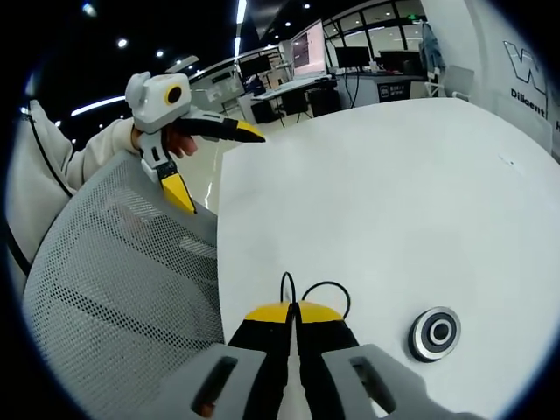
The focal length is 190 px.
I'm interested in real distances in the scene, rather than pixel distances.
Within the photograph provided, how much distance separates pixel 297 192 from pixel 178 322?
0.225 metres

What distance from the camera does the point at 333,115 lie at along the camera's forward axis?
1.581ft

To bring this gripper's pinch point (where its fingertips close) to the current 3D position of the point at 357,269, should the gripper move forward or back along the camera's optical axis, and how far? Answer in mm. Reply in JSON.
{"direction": "forward", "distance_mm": 30}

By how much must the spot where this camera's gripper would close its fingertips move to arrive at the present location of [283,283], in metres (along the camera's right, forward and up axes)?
(-0.009, 0.042, -0.004)

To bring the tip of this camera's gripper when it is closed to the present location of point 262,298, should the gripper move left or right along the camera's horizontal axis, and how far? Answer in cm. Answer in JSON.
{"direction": "left", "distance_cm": 2.9}

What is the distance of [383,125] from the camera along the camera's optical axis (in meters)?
0.360

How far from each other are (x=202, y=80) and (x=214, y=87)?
524 mm

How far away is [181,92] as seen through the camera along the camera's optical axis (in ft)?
0.494

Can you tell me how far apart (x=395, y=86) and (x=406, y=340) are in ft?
7.605

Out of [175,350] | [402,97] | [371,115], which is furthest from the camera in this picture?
[402,97]

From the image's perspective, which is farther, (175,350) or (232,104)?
(232,104)

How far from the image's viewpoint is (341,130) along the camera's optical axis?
38.4cm

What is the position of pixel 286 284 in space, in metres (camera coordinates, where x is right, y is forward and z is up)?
(-0.002, 0.165, -0.066)

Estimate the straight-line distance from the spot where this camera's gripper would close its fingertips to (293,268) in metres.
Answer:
0.052

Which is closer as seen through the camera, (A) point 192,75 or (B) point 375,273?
(B) point 375,273

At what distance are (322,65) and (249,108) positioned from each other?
3.514m

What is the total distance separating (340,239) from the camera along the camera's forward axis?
18.5 centimetres

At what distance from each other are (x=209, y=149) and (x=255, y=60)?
201.5cm

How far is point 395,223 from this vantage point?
0.176 m

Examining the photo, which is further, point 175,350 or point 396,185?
point 396,185

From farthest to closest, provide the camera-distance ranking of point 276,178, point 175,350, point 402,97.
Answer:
point 402,97, point 276,178, point 175,350

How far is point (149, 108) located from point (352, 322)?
281 millimetres

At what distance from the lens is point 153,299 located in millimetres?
136

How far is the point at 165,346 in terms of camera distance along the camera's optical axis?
0.369 feet

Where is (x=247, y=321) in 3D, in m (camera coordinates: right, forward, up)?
(-0.020, 0.076, -0.051)

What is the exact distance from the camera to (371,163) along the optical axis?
0.264 m

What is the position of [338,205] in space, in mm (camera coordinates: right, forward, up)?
(60, 220, 12)
